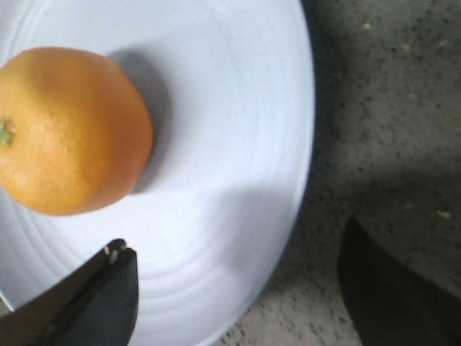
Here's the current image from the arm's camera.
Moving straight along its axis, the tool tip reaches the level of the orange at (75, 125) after 3.4 centimetres.
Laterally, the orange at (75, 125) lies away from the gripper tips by 6.1 centimetres left.
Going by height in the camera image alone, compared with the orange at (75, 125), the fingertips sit lower.
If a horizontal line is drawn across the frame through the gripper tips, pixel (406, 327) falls below it.
